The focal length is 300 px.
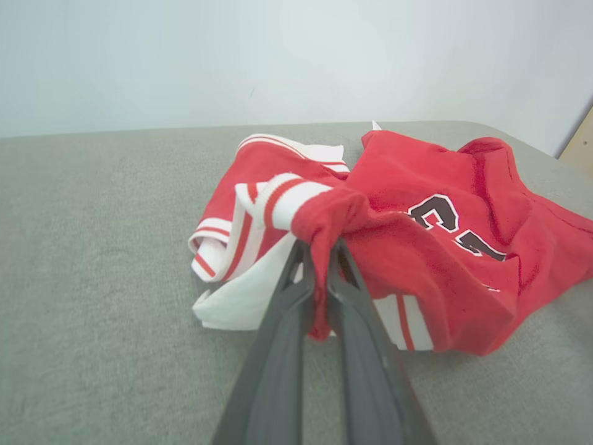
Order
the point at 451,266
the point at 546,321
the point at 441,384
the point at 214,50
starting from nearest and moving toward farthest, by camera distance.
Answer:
the point at 451,266
the point at 441,384
the point at 546,321
the point at 214,50

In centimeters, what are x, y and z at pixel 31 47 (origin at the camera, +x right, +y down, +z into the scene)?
(-38.5, -25.4, 43.4)

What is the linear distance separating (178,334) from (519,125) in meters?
1.203

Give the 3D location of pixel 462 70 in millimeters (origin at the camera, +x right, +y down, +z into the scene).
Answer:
(426, -391, 752)

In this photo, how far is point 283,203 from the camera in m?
0.104

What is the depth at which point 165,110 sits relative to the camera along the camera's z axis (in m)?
0.550

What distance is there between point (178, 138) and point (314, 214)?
0.330 meters

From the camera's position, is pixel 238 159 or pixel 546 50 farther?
pixel 546 50

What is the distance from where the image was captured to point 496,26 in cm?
71.9

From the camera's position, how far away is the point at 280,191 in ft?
0.351

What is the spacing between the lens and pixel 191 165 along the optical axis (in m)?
0.309

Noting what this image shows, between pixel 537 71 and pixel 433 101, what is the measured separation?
394mm

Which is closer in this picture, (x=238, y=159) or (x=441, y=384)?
(x=441, y=384)

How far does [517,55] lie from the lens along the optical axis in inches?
31.24

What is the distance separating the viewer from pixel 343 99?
0.674m

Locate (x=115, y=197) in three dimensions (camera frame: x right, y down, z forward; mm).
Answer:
(-152, -21, 254)

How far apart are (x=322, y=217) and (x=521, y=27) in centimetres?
100.7

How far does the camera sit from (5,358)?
0.489 feet

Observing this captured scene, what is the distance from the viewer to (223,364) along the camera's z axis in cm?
16.3

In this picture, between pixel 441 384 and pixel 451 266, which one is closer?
pixel 451 266

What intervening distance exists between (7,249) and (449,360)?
11.97 inches

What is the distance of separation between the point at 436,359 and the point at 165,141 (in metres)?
0.350

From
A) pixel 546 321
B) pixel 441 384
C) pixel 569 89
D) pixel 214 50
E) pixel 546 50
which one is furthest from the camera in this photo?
pixel 569 89
